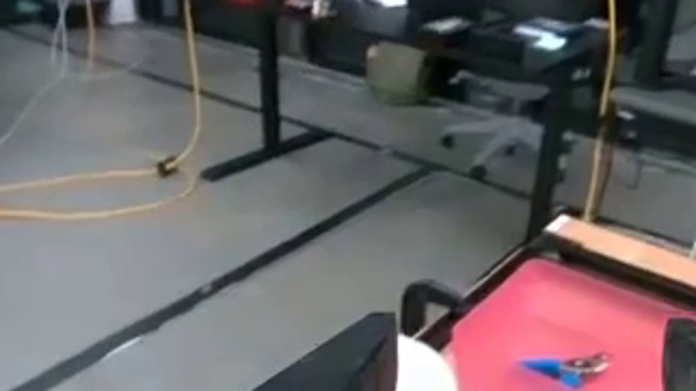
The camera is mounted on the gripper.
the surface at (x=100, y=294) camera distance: 237.6 centimetres
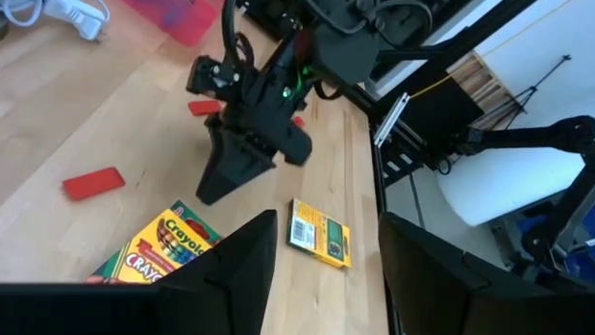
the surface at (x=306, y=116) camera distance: 62.3 centimetres
